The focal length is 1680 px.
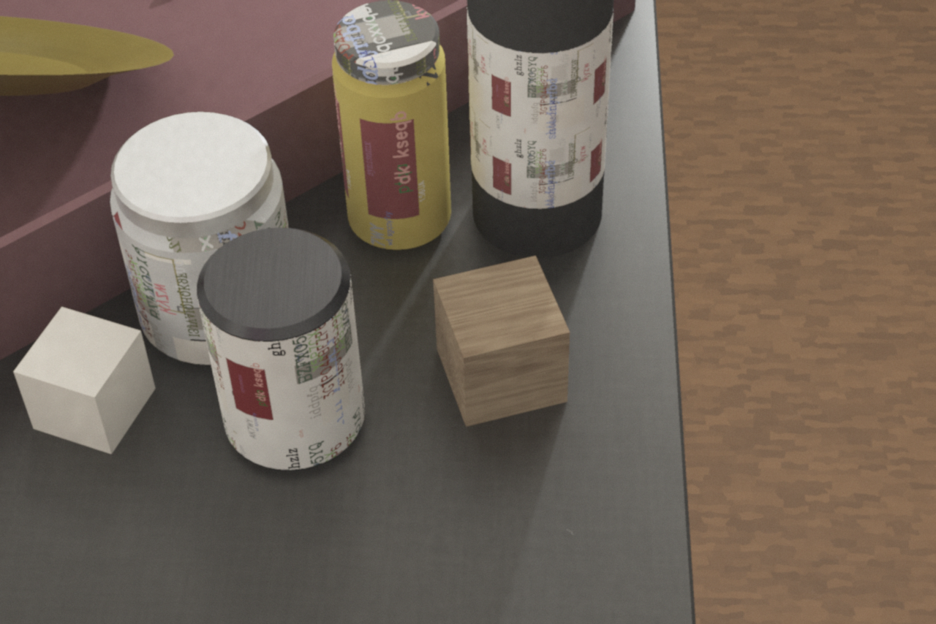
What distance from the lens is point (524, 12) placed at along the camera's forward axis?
82.8 centimetres

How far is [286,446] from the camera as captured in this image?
84.1 cm

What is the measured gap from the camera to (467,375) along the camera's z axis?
0.848 meters

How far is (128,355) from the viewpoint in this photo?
2.818 feet

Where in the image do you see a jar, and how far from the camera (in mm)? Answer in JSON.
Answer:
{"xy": [188, 215], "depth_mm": 827}

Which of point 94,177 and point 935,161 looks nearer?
point 94,177

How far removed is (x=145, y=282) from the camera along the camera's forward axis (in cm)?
86.8

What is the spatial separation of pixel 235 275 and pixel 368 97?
132mm

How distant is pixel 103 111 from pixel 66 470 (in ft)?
0.905

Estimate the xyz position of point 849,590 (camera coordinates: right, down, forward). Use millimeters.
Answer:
(428, 313, 1879)

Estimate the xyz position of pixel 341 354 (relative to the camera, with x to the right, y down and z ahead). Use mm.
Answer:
(-61, 21, 815)

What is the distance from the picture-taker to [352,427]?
860mm

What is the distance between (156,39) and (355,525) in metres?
0.409

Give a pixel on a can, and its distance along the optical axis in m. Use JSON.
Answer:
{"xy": [283, 346], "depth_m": 0.785}

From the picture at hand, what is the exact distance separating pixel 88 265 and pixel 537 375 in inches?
10.07

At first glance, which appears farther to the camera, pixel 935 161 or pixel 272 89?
pixel 935 161

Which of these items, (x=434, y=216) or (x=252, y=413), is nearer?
(x=252, y=413)

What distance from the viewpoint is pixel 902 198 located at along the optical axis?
7.517ft

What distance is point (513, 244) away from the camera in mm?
954
